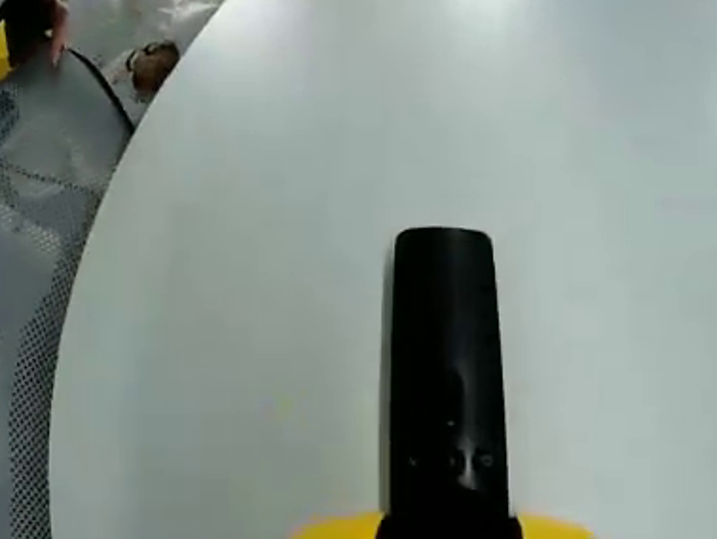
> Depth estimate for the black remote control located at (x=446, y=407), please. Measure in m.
~0.11 m
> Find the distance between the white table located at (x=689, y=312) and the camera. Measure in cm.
~13 cm
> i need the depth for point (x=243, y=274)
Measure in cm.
~17 cm
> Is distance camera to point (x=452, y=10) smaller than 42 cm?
yes
